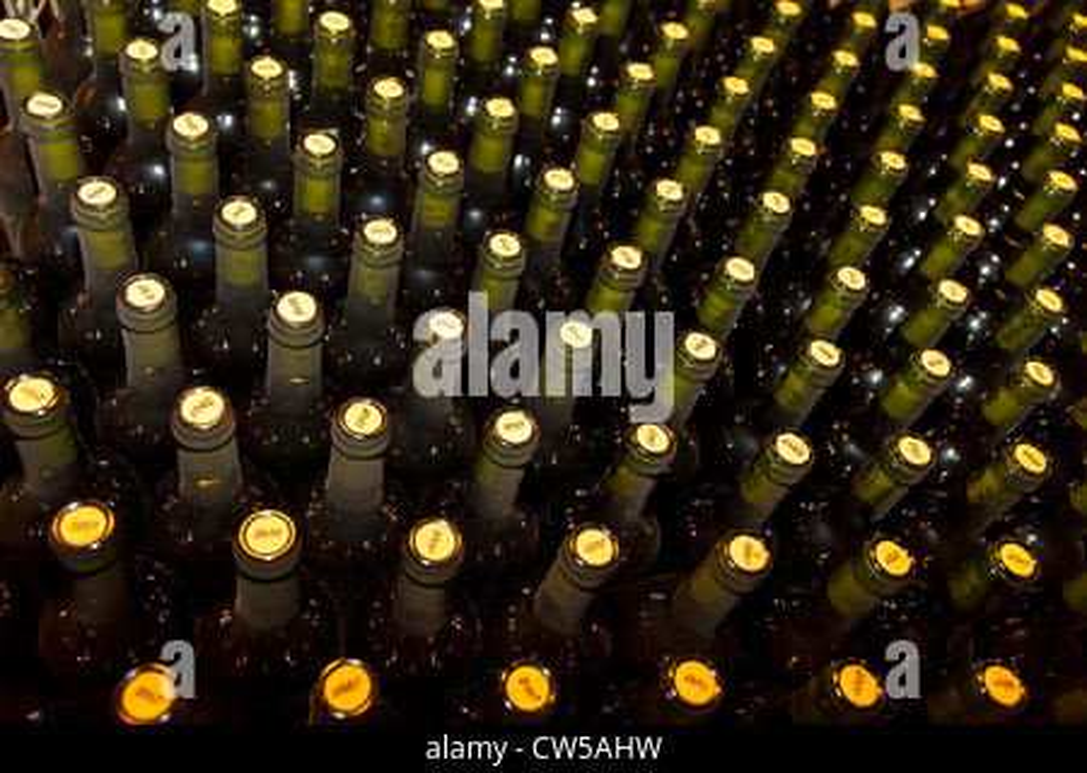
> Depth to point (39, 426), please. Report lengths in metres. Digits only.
0.581
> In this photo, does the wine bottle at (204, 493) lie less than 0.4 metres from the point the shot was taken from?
No
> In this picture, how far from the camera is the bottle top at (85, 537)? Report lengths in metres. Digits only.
0.567
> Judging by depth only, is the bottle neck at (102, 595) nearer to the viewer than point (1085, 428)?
Yes
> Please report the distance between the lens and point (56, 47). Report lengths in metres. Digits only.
0.762
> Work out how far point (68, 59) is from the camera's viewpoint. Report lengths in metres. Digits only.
0.762
